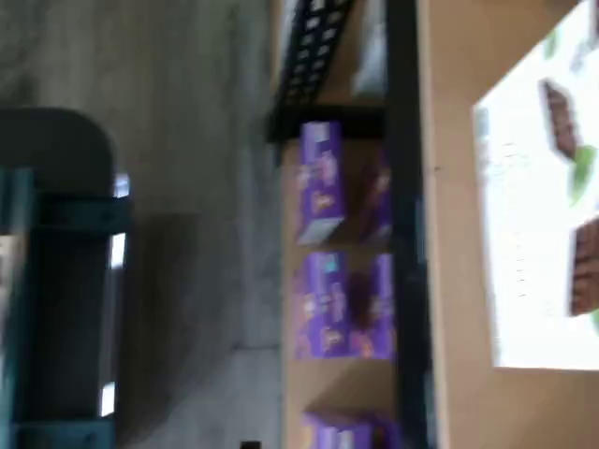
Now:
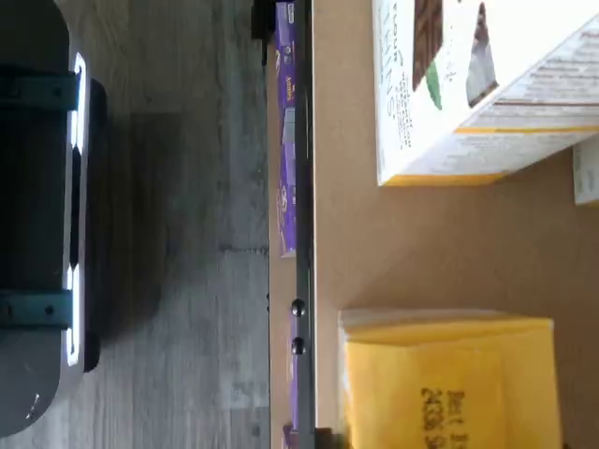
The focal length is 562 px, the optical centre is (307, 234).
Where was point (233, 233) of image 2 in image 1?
[245, 333]
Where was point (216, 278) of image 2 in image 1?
[228, 380]
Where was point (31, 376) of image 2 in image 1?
out of view
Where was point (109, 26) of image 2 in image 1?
[128, 131]
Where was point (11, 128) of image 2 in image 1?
[53, 248]
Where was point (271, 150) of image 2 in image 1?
[287, 253]
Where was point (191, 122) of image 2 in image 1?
[206, 223]
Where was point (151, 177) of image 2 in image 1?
[164, 277]
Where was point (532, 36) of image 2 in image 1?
out of view
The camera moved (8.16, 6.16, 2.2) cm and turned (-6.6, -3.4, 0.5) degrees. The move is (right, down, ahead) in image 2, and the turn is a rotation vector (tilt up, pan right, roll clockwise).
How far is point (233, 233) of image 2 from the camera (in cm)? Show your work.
Same point in image 1: (245, 333)
Lens distortion: small
Corrected for the turn = (245, 333) rotated by (6.6, 3.4, -0.5) degrees = (280, 267)
Shift in x = 280 - 233 = 47 px
Pixels from centre = 280 - 307 = -27 px
Depth = (focal length * move right - pixels from centre * move ahead) / shift = (562 * 8.16 - (-27) * 2.2) / 47 = (4585.92 - (-59.4)) / 47 = 4645.32 / 47 = 98.8 cm
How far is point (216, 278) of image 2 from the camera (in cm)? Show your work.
Same point in image 1: (228, 380)
Lens distortion: small
Corrected for the turn = (228, 380) rotated by (6.6, 3.4, -0.5) degrees = (264, 312)
Shift in x = 264 - 216 = 48 px
Pixels from centre = 264 - 307 = -43 px
Depth = (focal length * move right - pixels from centre * move ahead) / shift = (562 * 8.16 - (-43) * 2.2) / 48 = (4585.92 - (-94.6)) / 48 = 4680.52 / 48 = 97.5 cm
